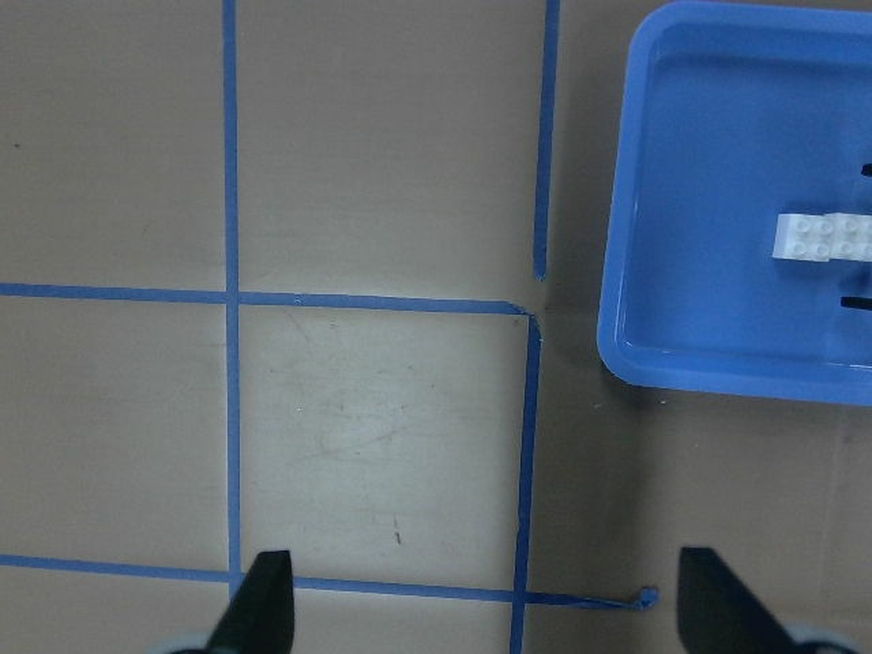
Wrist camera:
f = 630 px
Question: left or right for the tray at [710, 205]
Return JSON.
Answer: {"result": "right"}

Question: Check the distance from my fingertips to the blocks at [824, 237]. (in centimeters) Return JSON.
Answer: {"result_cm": 41.1}

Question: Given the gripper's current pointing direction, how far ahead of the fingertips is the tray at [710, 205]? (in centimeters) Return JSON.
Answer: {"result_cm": 32.9}

